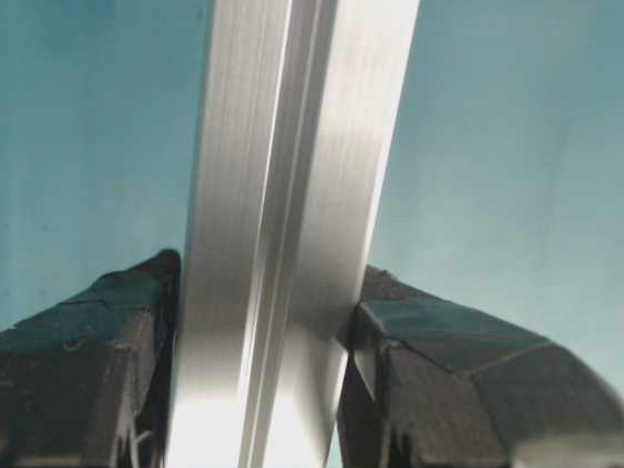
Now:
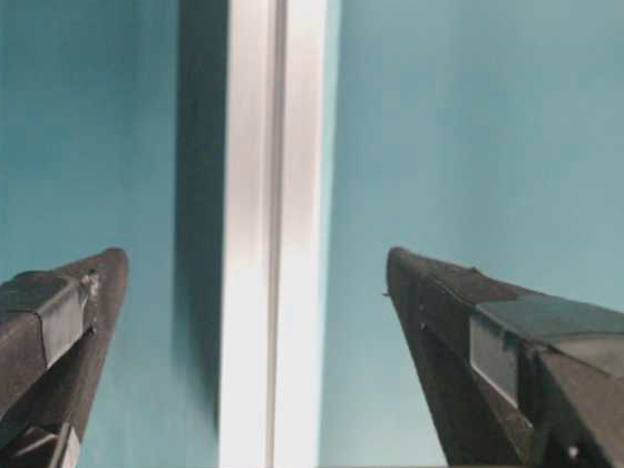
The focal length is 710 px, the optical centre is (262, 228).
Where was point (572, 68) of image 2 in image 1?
[526, 20]
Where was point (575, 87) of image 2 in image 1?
[526, 36]
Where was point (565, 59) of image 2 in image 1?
[522, 12]
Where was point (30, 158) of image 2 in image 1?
[87, 64]
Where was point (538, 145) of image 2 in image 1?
[490, 79]
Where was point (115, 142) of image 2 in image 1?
[154, 55]
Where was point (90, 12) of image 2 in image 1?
out of view
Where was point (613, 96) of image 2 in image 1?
[554, 48]
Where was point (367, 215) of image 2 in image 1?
hidden
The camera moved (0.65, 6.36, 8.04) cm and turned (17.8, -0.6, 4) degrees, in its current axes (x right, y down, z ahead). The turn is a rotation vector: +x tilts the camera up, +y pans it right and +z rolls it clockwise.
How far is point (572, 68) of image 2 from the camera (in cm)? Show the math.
In image 1: (526, 20)
Lens distortion: small
With the camera's turn undone = (526, 20) rotated by (-17.8, 0.6, -4) degrees = (516, 228)
Disparity in y = 228 - 68 = 160 px
Pixels from centre = 228 - 228 = 0 px
Depth = (focal length * move down - pixels from centre * move ahead) / disparity = (710 * 6.36 - 0 * 8.04) / 160 = (4515.6 - 0) / 160 = 4515.6 / 160 = 28.2 cm
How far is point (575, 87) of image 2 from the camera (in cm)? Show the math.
In image 1: (526, 36)
Lens distortion: small
With the camera's turn undone = (526, 36) rotated by (-17.8, 0.6, -4) degrees = (518, 243)
Disparity in y = 243 - 87 = 156 px
Pixels from centre = 243 - 228 = 15 px
Depth = (focal length * move down - pixels from centre * move ahead) / disparity = (710 * 6.36 - 15 * 8.04) / 156 = (4515.6 - 120.6) / 156 = 4395 / 156 = 28.2 cm
